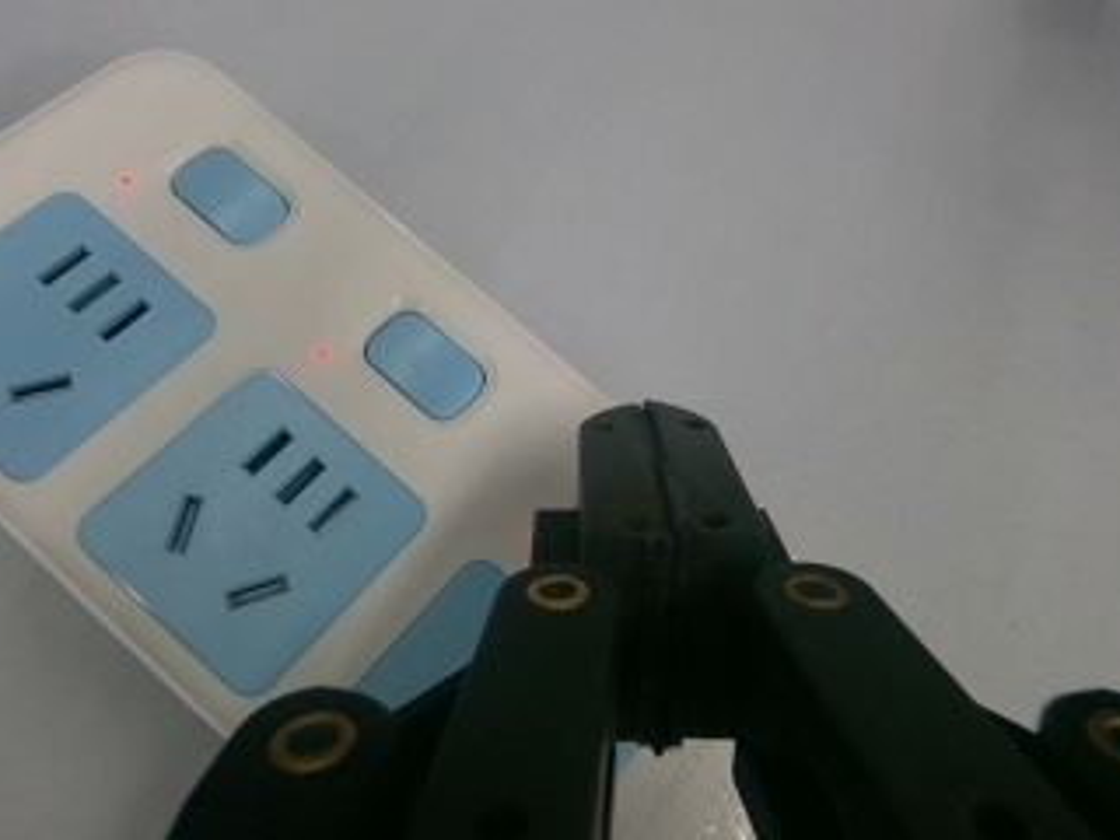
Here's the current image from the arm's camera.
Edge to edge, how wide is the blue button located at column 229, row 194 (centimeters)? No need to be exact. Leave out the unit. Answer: 1
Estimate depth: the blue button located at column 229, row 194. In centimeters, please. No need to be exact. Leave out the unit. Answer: 12
